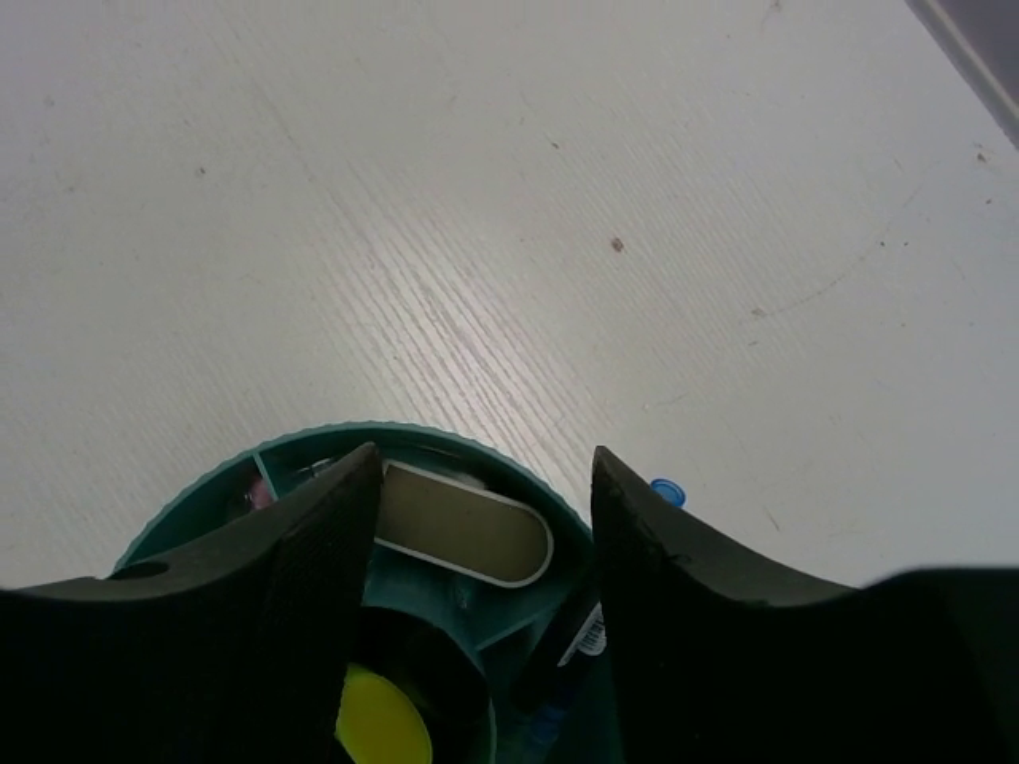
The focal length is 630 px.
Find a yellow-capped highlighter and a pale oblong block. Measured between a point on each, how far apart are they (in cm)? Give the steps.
Yellow-capped highlighter: at (382, 715), depth: about 12.9 cm
Pale oblong block: at (460, 527), depth: about 17.5 cm
Gap across the image: about 3.2 cm
Depth gap = 17.5 - 12.9 = 4.6 cm
Total distance = sqrt(gap across the image^2 + depth gap^2) = sqrt(3.2^2 + 4.6^2) = 5.6 cm
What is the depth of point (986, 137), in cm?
32.4
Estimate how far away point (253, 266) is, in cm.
26.8
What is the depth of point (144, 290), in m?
0.260
